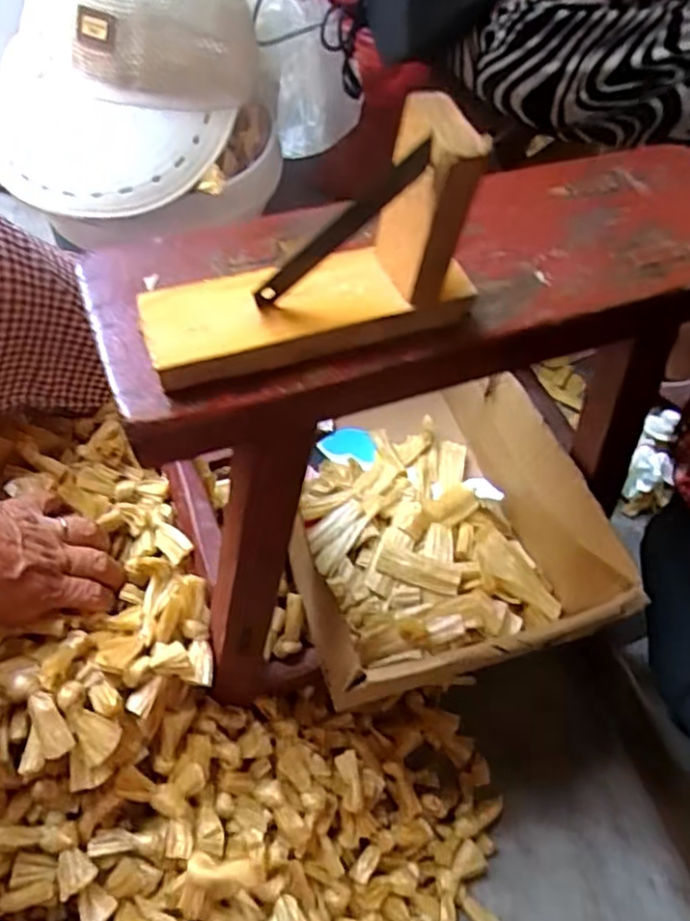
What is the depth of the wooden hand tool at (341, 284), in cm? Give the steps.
Edges: (162, 388), (489, 144)
Actual size parallel to the image plane ≈ 17.5 cm
Size in the image = √((489 - 162)² + (388 - 144)²) = 408 px
Focal length ≈ 670 px
Depth = focal length · actual size / size in the image = 670 · 17.5 / 408 = 28.7 cm
